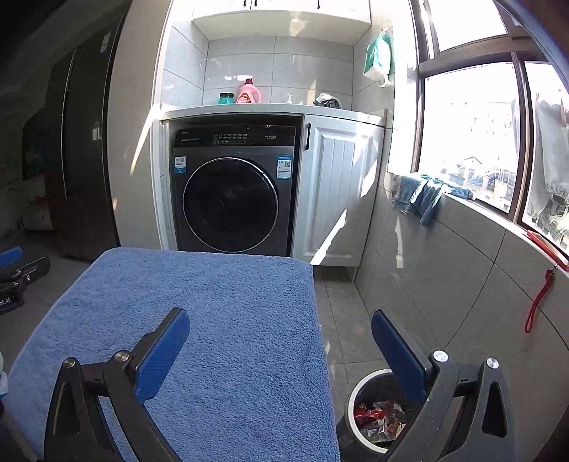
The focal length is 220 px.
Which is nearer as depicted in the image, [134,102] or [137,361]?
[137,361]

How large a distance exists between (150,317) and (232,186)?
2.509 feet

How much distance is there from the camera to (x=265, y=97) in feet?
4.337

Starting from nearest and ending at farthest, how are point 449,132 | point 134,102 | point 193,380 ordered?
point 193,380 < point 449,132 < point 134,102

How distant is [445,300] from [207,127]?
3.820 ft

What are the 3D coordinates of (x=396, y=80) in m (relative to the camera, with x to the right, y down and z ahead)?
(0.539, -0.776, 0.684)

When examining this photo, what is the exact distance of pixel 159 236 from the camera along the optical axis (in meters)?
1.052

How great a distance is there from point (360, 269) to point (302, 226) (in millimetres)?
443

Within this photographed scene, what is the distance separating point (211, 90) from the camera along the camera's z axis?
50.52 inches

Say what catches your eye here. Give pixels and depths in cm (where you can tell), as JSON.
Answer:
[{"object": "white cabinet door", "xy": [334, 188], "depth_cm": 103.0}, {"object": "dark washing machine", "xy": [231, 192], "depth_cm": 99.6}, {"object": "round trash bin", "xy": [373, 412], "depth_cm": 46.0}, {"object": "blue towel", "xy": [213, 320], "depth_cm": 35.6}, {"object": "red cord", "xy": [543, 291]}]

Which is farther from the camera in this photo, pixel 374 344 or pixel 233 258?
pixel 374 344

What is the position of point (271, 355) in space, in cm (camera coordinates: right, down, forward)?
(-1.4, 16.2, 30.0)

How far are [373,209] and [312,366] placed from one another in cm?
97.9

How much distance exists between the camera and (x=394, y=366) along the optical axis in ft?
0.257

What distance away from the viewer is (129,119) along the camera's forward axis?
75.3cm

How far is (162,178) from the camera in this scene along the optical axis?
3.227 ft

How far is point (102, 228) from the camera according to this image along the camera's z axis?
1076 mm

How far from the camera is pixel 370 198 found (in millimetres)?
1049
